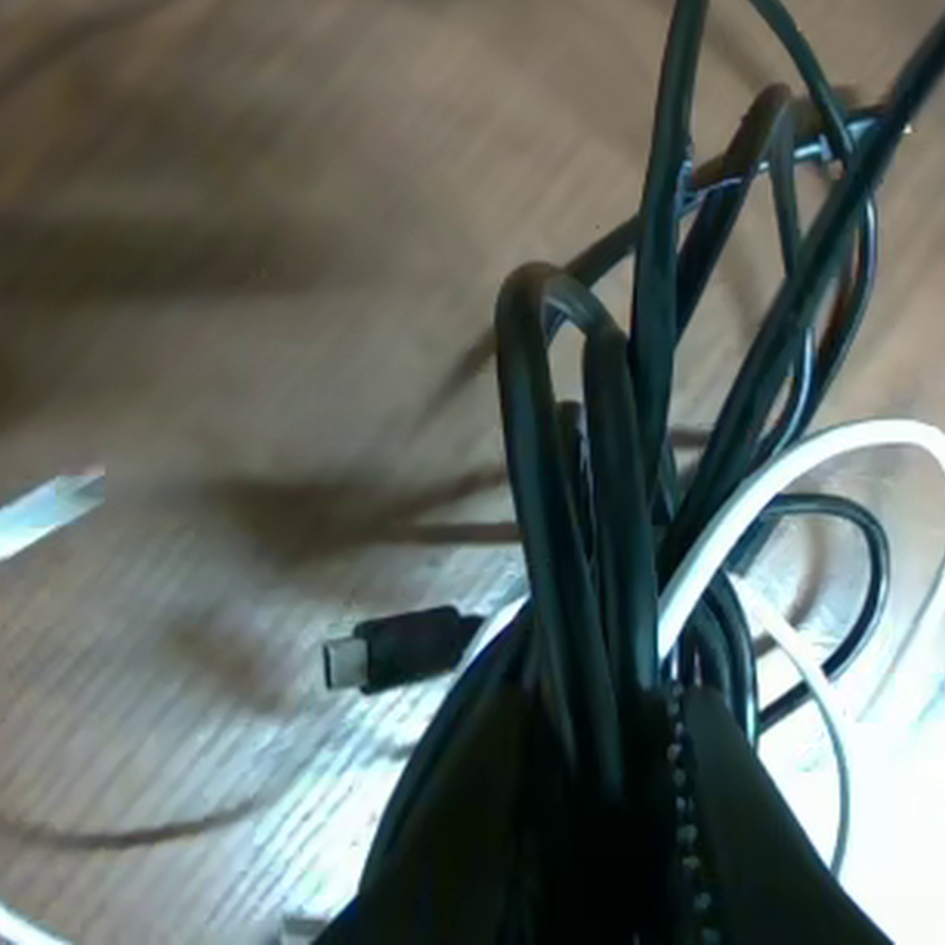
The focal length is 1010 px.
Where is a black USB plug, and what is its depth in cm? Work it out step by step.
Location: (403, 650)
Endpoints: (325, 668), (477, 630)
Apparent span = √((477 - 325)² + (668 - 630)²) = 157 px
Physical span ≈ 3.3 cm
Depth = focal length · physical span / apparent span = 1010 · 3.3 / 157 = 21.2 cm
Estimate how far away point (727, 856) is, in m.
0.064
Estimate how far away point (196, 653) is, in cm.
20.2
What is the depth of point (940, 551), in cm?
26.3
